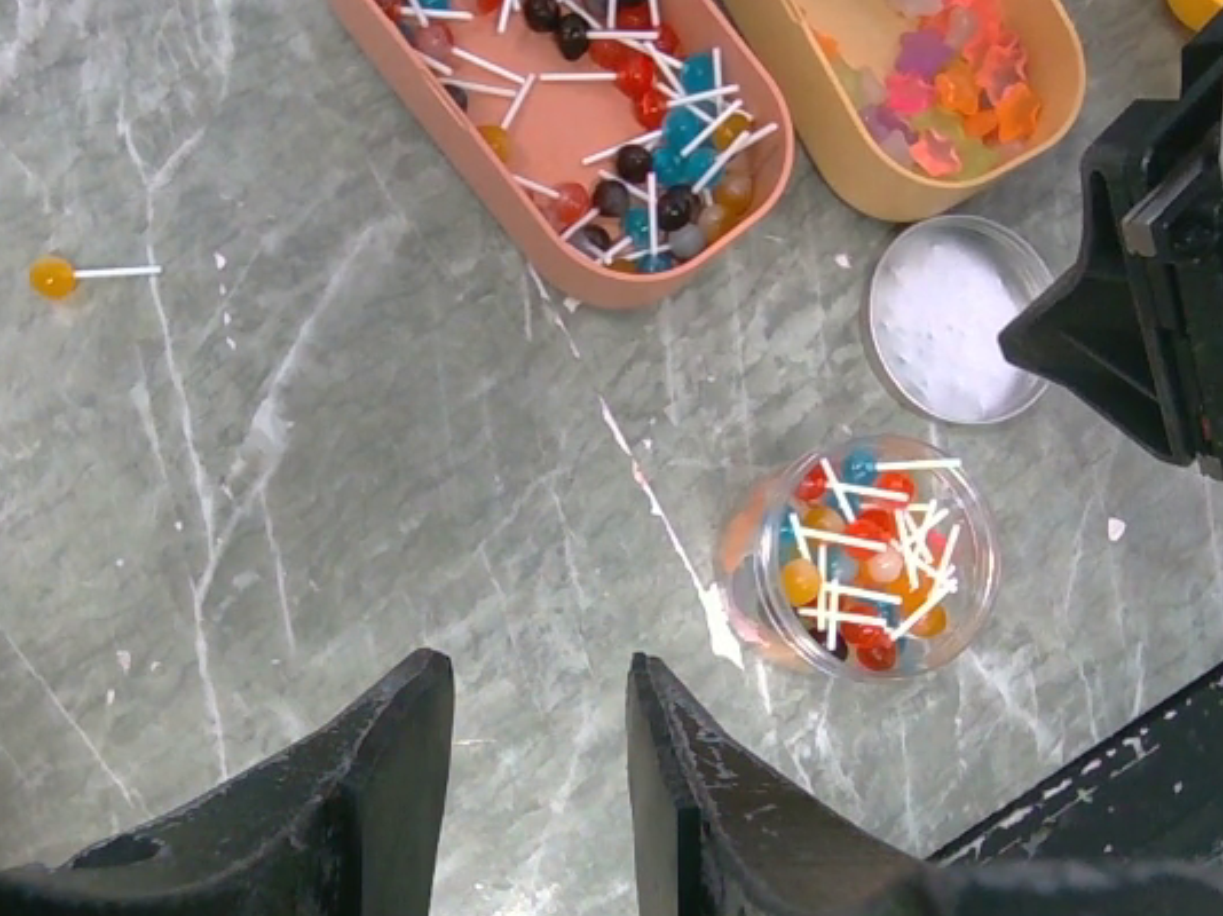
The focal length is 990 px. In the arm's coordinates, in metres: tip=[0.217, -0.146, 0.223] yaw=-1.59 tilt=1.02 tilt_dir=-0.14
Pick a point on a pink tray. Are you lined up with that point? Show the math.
Pink tray: at (576, 113)
Spot straight below the gripper: (445, 667)
Offset right in the picture ~ 0.042 m
Offset up in the picture ~ 0.208 m
Picture right, in the arm's axes = (cos(yaw), sin(yaw)) = (cos(-1.59), sin(-1.59)) = (-0.019, -1.000)
Picture up, in the arm's axes = (-sin(yaw), cos(yaw)) = (1.000, -0.019)
Move = offset right * picture right + offset up * picture up = 0.042 * (-0.019, -1.000) + 0.208 * (1.000, -0.019) = (0.207, -0.046) m
New position = tip + move = (0.217, -0.146) + (0.207, -0.046) = (0.424, -0.192) m
Distance to move = sqrt(0.207**2 + (-0.046)**2) = 0.212 m
Lined up (within 0.02 m)? 0.212 >= 0.02, so no
